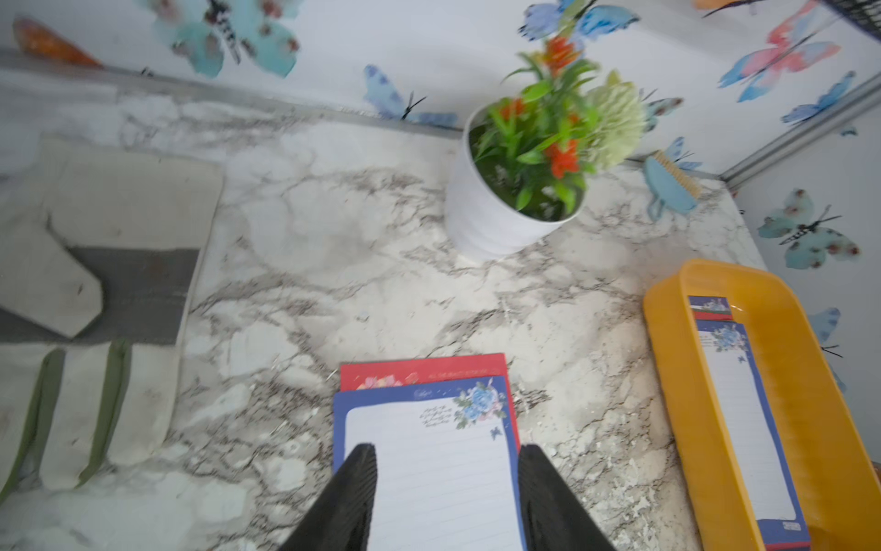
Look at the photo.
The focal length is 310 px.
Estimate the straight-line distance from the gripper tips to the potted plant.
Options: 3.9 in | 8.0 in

8.0 in

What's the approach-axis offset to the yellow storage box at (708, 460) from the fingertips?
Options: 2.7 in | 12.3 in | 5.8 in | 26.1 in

5.8 in

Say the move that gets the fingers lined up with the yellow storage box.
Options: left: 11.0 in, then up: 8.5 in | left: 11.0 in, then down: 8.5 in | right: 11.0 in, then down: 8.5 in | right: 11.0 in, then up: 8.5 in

right: 11.0 in, then down: 8.5 in

